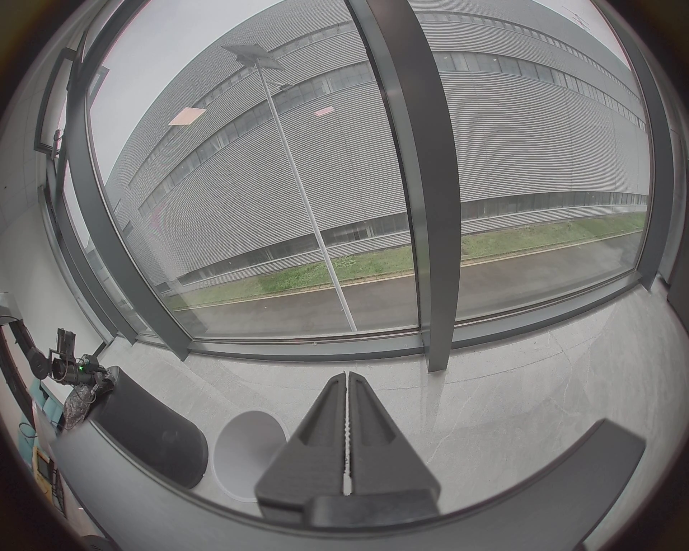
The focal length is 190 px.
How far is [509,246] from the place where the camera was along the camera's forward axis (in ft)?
1.502

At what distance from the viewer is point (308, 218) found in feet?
1.611

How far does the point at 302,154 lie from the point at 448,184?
0.340 m

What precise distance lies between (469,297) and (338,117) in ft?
2.197

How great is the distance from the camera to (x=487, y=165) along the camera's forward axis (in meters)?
0.356

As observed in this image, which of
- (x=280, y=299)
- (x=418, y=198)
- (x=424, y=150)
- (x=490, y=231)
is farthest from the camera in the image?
(x=280, y=299)

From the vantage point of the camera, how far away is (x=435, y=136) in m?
0.224

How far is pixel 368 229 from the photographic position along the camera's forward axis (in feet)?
1.604

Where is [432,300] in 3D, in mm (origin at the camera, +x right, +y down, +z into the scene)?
(197, 53, 389)

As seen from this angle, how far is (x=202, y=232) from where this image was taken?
1.809 feet

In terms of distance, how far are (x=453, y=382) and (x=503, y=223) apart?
50.8 centimetres

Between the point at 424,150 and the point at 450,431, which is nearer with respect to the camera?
the point at 424,150

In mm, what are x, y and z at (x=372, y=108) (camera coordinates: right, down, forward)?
(65, -376, 327)

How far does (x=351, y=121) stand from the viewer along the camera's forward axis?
13.73 inches

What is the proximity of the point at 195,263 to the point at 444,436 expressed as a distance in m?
1.047

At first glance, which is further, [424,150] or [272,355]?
[272,355]

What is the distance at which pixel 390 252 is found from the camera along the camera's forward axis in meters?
0.515

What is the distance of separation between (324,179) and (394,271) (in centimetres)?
32.6

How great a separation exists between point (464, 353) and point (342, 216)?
0.610 m

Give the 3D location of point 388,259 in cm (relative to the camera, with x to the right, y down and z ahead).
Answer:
(13.0, -4.9, 52.9)

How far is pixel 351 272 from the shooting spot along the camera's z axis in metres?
0.571

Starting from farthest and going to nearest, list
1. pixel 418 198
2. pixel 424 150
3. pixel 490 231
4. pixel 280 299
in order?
pixel 280 299 > pixel 490 231 > pixel 418 198 > pixel 424 150

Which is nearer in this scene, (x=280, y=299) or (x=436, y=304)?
(x=436, y=304)
